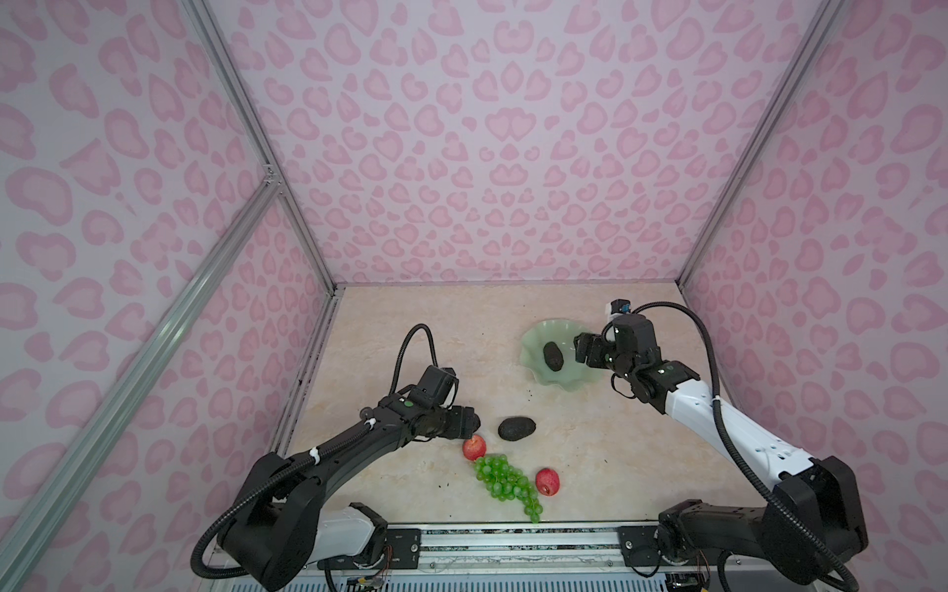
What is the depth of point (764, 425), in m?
0.937
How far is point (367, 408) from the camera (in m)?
0.594
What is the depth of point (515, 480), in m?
0.806
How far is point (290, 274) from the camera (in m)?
1.055
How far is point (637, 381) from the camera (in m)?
0.613
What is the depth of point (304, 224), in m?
1.070
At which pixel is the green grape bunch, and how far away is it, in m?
(505, 482), 0.794 m
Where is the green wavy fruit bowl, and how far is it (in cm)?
(573, 374), 99.6 cm
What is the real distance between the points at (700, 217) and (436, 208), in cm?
76.9
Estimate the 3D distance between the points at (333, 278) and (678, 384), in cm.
108.8
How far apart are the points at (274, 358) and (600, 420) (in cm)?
86.5
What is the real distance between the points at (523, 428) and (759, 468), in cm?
49.3
